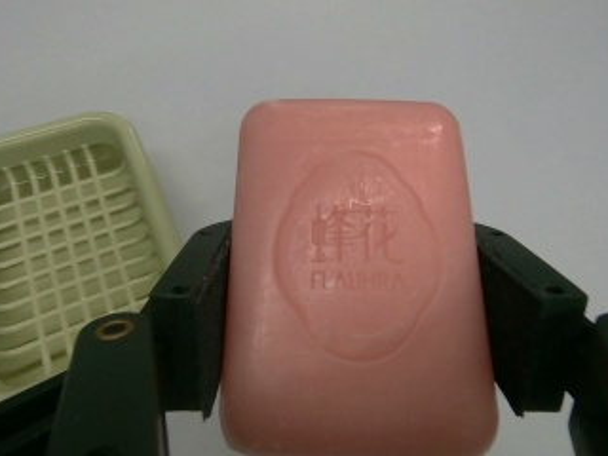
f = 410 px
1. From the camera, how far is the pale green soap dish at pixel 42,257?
approx. 6.9 inches
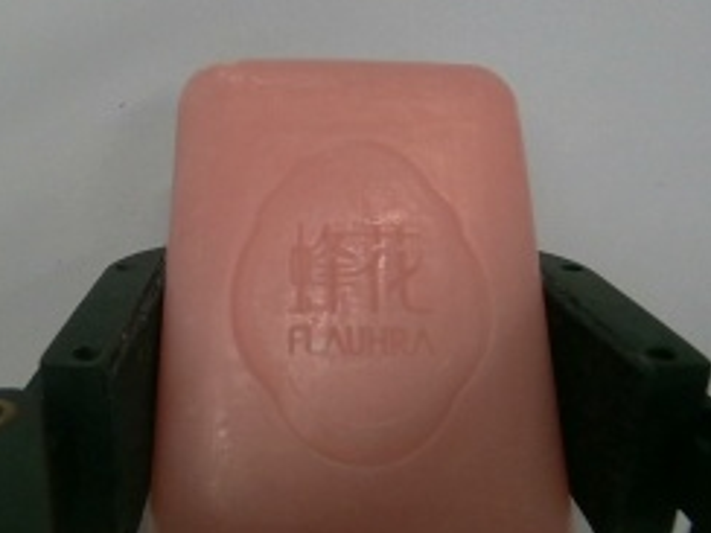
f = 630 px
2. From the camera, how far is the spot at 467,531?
approx. 2.9 inches
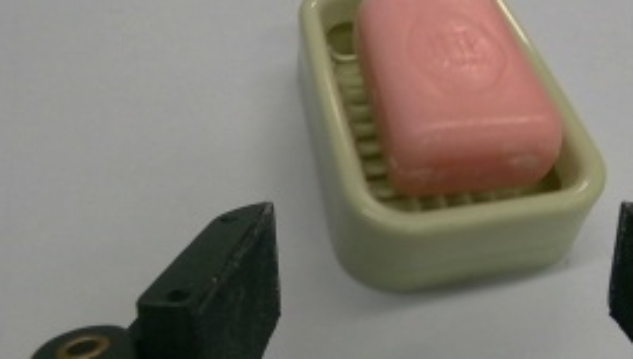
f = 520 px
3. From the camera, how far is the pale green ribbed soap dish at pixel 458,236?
approx. 5.7 inches
